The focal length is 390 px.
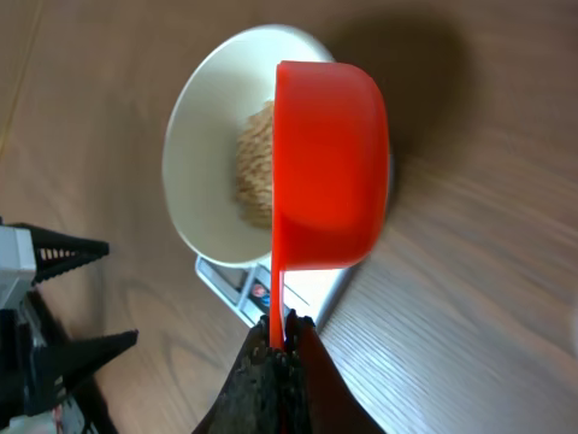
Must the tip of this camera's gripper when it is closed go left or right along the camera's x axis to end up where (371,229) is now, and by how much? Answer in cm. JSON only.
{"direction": "right", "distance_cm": 2.4}

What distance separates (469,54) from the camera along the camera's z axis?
0.288 meters

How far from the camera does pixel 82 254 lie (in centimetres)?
34.8

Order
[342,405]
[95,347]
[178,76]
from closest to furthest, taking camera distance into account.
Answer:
[342,405], [95,347], [178,76]

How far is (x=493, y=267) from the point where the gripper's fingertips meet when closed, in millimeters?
223

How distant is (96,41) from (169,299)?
1.482 feet

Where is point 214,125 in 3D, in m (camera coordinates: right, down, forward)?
(-0.065, -0.079, 0.338)

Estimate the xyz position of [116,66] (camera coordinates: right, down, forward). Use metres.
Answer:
(-0.263, -0.228, 0.577)

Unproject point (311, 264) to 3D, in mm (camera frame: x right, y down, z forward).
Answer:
(5, 11, 94)

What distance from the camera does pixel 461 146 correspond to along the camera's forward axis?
285mm

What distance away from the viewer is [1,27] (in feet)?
2.439

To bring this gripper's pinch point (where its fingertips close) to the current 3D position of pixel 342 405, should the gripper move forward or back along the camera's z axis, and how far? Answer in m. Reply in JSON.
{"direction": "back", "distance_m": 0.033}

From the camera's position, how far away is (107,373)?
52.6 cm

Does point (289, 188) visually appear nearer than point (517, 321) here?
Yes

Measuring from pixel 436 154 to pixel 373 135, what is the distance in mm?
224

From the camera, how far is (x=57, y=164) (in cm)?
66.9

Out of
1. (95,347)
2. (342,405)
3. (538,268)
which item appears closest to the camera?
(342,405)

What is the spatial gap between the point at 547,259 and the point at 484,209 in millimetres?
48

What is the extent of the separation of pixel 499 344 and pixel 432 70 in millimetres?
201

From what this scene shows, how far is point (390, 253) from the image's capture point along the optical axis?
0.309 metres

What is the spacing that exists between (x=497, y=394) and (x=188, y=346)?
12.04 inches

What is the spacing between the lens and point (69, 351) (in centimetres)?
26.9

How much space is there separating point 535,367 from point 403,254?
0.350 feet

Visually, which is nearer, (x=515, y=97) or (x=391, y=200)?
(x=515, y=97)

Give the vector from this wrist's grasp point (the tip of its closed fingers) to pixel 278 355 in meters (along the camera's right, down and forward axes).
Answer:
(0.003, -0.006, -0.015)

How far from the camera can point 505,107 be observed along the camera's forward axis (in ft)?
0.891
